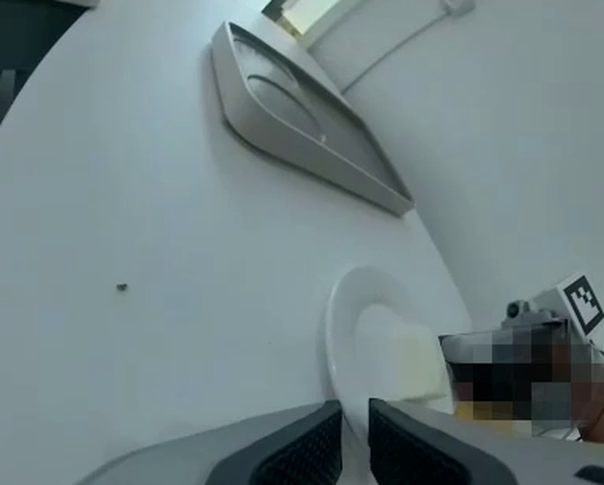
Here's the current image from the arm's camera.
Does the camera see pixel (229, 196) at a greater distance than pixel (560, 217)? Return JSON.
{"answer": false}

Work out which of pixel (491, 220) and pixel (379, 210) is closer to the camera. Return JSON.
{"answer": "pixel (379, 210)"}

Order pixel (317, 242) and pixel (199, 359) by distance to the camera: which is closest? Return JSON.
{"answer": "pixel (199, 359)"}

What depth does the camera see pixel (510, 122) at in mm? Return JSON.
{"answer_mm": 486}

